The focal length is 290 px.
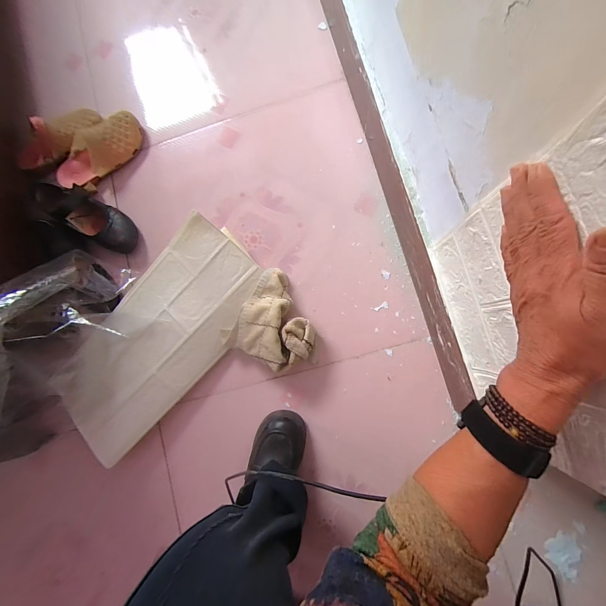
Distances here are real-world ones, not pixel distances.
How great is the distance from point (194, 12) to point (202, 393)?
0.908 meters

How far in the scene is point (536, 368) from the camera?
21.8cm

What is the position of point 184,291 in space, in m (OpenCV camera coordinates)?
(-0.242, -0.025, 0.593)

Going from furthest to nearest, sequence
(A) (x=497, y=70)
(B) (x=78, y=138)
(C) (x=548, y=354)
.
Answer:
(B) (x=78, y=138), (A) (x=497, y=70), (C) (x=548, y=354)

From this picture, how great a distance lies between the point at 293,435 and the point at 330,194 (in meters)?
0.500

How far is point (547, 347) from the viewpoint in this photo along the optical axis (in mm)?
211

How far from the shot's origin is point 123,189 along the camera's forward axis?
69.2cm

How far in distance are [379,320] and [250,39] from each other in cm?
73.9

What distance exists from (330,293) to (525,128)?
1.362ft

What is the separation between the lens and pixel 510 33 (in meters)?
0.223

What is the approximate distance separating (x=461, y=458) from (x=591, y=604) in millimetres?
577

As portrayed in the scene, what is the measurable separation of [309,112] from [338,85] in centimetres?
8.7

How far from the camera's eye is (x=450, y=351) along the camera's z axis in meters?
0.487

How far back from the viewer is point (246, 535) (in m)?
0.261

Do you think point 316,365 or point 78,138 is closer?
point 316,365

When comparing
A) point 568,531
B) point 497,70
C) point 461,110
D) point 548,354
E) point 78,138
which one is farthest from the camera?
point 78,138

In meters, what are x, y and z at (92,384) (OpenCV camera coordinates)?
(-0.424, 0.165, 0.582)

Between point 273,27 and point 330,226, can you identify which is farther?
point 273,27

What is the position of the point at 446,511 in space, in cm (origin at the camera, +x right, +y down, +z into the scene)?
(11.1, 16.1, 22.3)

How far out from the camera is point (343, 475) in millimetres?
565

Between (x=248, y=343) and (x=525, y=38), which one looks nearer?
(x=525, y=38)

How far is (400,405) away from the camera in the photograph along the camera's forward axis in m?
0.573

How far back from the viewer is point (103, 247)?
0.670m
